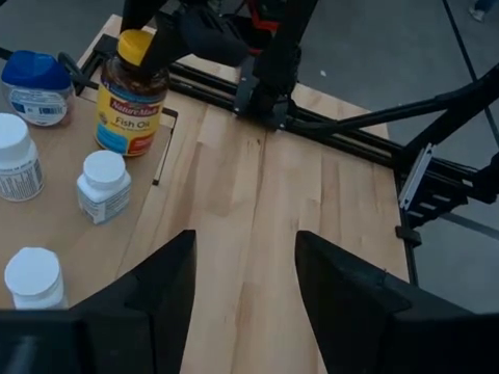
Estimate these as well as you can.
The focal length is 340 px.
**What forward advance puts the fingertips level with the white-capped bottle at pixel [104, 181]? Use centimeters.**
Around 20.9 centimeters forward.

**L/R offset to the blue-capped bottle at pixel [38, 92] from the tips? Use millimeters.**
It comes to 216 millimeters to the left.

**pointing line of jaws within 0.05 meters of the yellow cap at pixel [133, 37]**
no

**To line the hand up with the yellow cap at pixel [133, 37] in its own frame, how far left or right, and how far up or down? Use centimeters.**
The in-plane displacement from the gripper axis to the yellow cap at pixel [133, 37] amounts to 9.6 centimeters to the left and 8.4 centimeters up.

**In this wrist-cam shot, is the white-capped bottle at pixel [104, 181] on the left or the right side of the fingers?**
Hmm, left.

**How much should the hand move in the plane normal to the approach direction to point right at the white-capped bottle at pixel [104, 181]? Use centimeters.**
Move the gripper 12.2 centimeters to the left and 4.7 centimeters down.

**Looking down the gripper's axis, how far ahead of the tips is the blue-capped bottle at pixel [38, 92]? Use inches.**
Roughly 11.6 inches.

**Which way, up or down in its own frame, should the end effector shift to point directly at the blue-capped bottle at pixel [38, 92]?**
To aim directly at the blue-capped bottle at pixel [38, 92], the end effector must shift, in its own frame, up.

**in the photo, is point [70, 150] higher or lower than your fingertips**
In the photo, point [70, 150] appears higher than the fingertips.

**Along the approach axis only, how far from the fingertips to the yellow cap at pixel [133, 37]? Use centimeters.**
Something like 26.1 centimeters.

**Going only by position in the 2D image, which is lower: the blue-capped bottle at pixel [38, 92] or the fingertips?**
The fingertips are lower in the 2D image.

